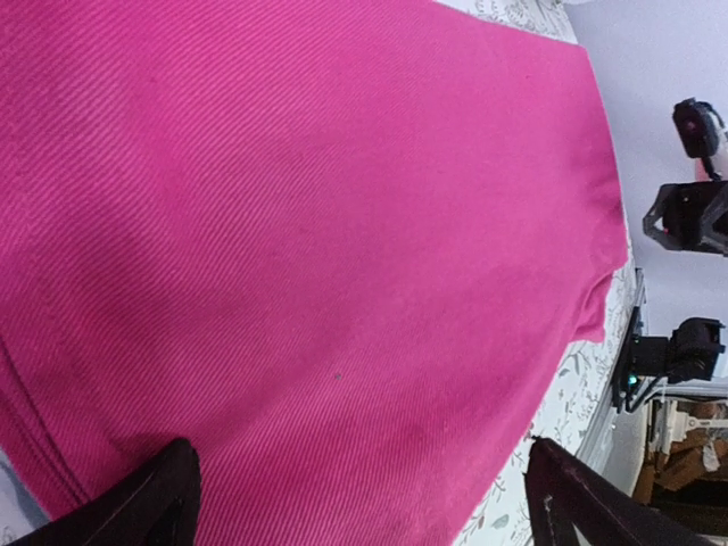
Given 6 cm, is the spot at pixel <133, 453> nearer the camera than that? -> no
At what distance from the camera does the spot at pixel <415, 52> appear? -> The camera is 14.8 cm from the spot at pixel <415, 52>.
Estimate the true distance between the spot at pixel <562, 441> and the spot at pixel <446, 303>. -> 25.5 cm
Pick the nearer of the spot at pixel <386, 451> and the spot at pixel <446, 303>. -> The spot at pixel <386, 451> is closest.
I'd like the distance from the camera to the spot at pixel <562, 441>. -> Estimated at 30.8 cm.
